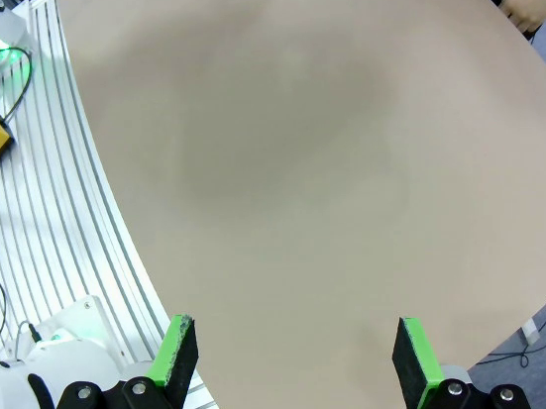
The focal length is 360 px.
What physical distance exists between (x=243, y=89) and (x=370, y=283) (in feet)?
0.835

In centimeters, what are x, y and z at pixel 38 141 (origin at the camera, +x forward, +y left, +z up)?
(58.5, 45.3, 12.7)

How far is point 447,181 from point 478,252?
83 mm

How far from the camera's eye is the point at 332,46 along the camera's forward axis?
16.02 inches

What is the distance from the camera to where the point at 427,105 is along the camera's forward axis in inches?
14.95

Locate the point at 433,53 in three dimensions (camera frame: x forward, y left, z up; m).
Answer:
(0.396, -0.200, 0.193)

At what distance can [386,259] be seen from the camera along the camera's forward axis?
0.343 metres

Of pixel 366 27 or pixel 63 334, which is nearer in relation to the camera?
pixel 366 27

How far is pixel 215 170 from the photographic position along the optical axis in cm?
37.9

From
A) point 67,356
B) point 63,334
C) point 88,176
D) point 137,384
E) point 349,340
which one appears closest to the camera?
point 137,384

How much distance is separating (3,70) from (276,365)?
0.861 m

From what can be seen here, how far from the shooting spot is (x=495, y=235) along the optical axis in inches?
13.35

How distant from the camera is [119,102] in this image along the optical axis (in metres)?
0.413

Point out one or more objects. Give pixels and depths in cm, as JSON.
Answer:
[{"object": "bare table", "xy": [342, 175], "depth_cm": 36.7}]

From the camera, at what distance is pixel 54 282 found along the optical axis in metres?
0.516

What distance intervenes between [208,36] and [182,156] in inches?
6.68

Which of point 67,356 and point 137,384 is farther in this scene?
point 67,356

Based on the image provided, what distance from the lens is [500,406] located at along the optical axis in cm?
7.2
